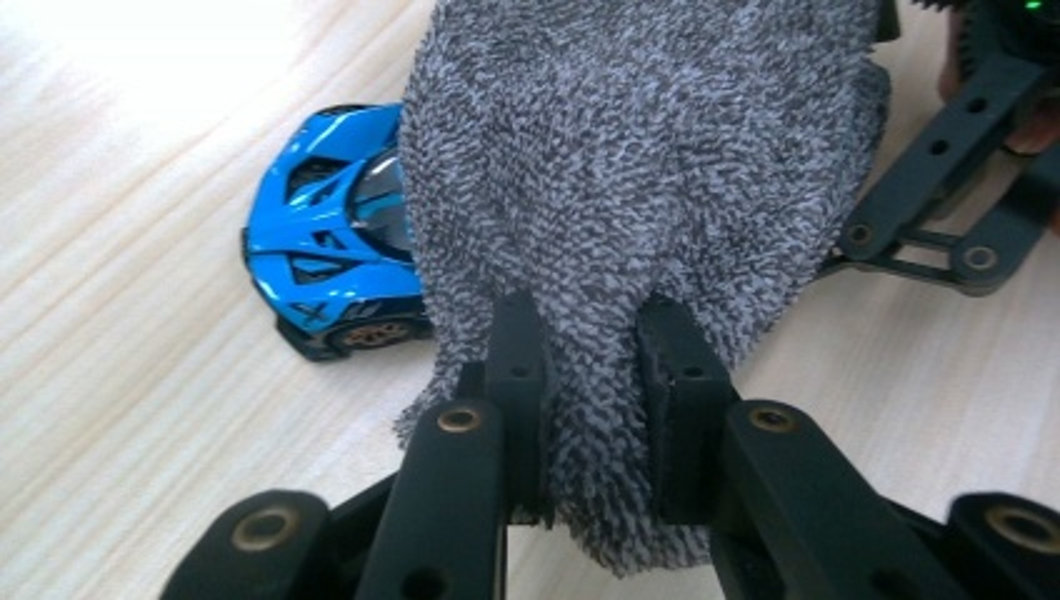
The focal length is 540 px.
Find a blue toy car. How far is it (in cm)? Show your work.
Pixel: (326, 233)
Edges: (312, 115), (345, 353)
Size in the image = √((345 − 312)² + (353 − 115)²) = 240 px
Real size ≈ 6.7 cm
Distance = focal length × real size ÷ size in the image = 540 × 6.7 ÷ 240 = 15.1 cm
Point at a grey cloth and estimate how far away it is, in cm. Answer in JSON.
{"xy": [641, 136], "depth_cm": 11.5}
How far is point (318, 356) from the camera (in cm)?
14.8
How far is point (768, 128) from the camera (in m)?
0.121
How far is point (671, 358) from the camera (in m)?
0.078
